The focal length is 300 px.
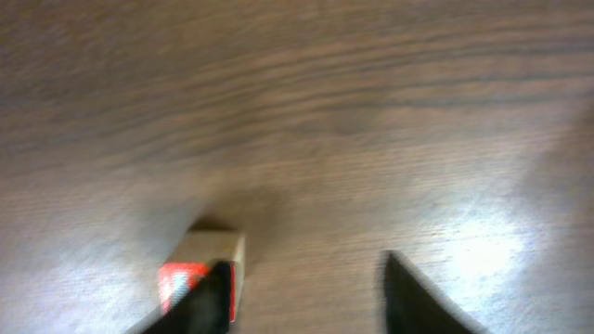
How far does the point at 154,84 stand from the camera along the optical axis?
13.6 cm

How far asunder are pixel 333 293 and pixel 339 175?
6.8 cm

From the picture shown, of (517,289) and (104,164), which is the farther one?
(517,289)

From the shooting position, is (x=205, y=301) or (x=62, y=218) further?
(x=62, y=218)

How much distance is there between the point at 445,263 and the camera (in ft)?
0.537

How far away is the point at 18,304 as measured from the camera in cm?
16.4

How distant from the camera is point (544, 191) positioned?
0.154 meters

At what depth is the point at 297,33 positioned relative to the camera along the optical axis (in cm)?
13.2

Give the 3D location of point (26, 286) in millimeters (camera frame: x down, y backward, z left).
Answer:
(64, -161, 146)

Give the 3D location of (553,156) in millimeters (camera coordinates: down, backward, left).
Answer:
(-6, -149, -128)

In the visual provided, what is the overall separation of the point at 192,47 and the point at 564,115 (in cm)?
17.8

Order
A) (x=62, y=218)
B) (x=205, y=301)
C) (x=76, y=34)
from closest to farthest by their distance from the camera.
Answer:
(x=205, y=301), (x=76, y=34), (x=62, y=218)

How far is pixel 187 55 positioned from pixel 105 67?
0.037 metres

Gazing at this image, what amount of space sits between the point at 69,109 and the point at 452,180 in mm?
187

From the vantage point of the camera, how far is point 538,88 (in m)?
0.140

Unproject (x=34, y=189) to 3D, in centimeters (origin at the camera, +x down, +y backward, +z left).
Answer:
(1.1, -14.7, 13.0)

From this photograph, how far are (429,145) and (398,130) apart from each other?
17mm

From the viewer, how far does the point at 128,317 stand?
6.62 inches

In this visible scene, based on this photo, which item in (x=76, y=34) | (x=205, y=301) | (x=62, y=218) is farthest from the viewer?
(x=62, y=218)

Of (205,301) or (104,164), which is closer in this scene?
(205,301)

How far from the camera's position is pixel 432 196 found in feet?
0.502

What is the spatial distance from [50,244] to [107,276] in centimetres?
3.2

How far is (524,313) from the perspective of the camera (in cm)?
17.4
